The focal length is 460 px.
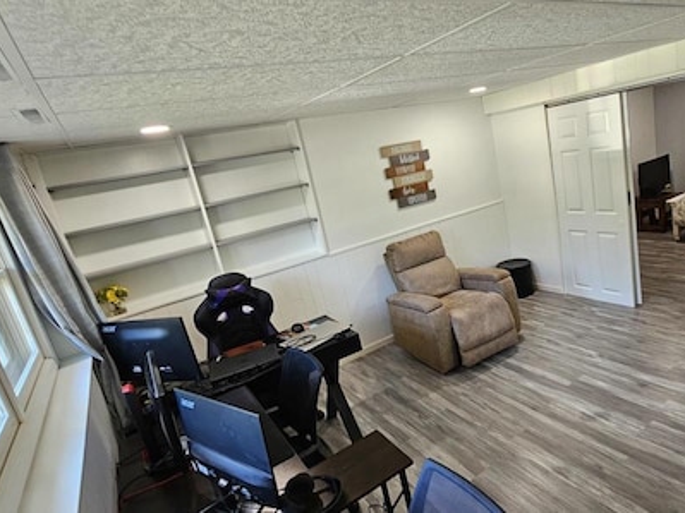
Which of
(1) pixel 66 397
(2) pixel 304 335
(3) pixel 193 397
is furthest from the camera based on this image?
(2) pixel 304 335

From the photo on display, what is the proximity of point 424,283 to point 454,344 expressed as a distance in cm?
66

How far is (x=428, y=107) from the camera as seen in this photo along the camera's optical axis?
4440 mm

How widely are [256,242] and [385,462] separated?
2.74 metres

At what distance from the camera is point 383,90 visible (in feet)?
9.45

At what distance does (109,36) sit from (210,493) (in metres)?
1.69

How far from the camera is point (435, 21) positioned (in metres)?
1.44

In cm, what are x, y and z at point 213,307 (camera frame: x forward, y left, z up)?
(327, 83, -35)

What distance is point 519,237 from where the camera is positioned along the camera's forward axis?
16.1 feet

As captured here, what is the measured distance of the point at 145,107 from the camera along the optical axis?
2.25 meters

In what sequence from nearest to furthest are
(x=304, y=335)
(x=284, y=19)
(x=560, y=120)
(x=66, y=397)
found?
(x=284, y=19)
(x=66, y=397)
(x=304, y=335)
(x=560, y=120)

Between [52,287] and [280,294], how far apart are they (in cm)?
156

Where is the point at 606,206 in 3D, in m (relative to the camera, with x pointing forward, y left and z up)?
(3.83, -2.42, 0.46)

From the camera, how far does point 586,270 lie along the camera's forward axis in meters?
4.21

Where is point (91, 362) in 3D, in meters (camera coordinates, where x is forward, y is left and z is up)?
(2.94, 1.41, -0.62)

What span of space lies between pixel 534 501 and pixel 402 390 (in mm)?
1456

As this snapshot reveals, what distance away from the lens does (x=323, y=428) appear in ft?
10.4

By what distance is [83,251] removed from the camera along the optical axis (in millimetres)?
3620

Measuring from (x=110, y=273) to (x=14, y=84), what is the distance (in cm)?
229

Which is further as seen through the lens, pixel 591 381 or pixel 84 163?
pixel 84 163

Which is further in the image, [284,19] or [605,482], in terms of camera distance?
[605,482]

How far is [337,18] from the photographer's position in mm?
1281

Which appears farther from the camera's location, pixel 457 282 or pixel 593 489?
pixel 457 282
